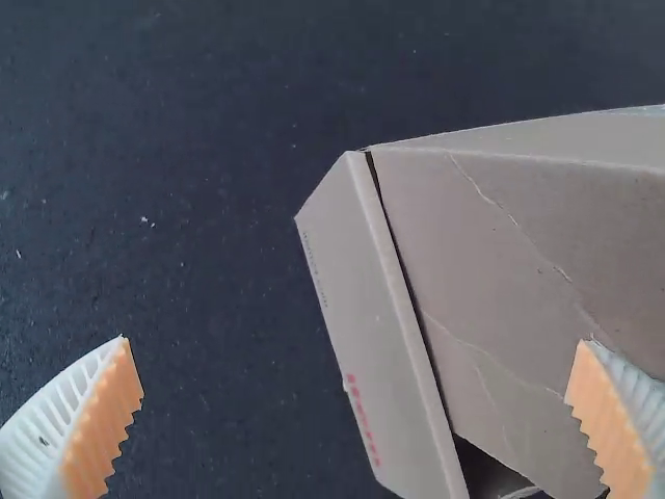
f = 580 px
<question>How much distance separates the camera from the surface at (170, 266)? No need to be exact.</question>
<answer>The camera is 9 in from the surface at (170, 266).</answer>
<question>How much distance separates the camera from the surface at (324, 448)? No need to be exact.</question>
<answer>The camera is 9 in from the surface at (324, 448).</answer>
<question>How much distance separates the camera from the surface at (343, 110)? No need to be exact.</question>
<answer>The camera is 11 in from the surface at (343, 110).</answer>
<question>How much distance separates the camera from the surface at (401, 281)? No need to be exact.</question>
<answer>The camera is 7 in from the surface at (401, 281).</answer>
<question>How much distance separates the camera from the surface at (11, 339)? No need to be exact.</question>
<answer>The camera is 8 in from the surface at (11, 339).</answer>
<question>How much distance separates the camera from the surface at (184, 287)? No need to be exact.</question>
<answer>The camera is 9 in from the surface at (184, 287).</answer>
